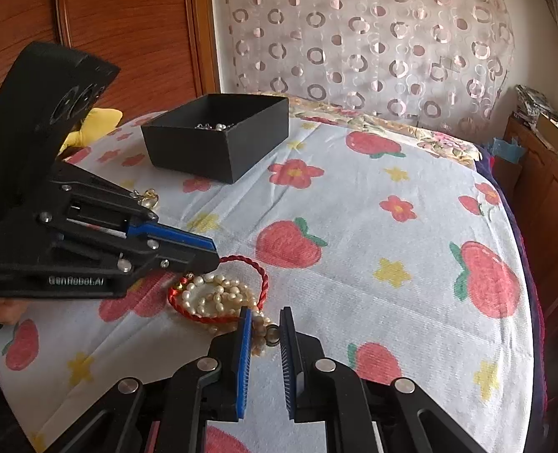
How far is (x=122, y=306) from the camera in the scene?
14.5 centimetres

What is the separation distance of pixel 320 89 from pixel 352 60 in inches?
14.65

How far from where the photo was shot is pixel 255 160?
26.7 cm

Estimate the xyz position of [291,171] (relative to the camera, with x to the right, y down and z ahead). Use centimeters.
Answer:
(1.3, -5.6, 25.9)

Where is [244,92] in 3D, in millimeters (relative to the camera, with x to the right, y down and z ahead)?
(-302, -1241, 2124)

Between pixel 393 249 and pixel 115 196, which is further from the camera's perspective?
pixel 393 249

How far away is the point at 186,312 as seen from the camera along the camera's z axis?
0.454 ft

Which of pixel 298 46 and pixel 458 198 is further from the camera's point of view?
pixel 298 46

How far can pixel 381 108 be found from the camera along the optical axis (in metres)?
1.769

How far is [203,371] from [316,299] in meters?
0.094

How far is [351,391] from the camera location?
0.204ft

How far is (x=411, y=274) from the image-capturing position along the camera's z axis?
162mm

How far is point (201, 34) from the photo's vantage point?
1062 millimetres

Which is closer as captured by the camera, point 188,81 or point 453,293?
point 453,293

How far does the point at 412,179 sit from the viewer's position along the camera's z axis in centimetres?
25.5

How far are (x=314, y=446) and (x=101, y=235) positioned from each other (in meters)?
0.145

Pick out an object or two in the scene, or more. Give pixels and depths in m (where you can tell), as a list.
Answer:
- black box (221, 137): 0.211 m
- pearl necklace (216, 293)
- cloth-covered table (391, 229): 0.196 m

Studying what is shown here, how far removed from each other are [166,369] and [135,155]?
0.311 m
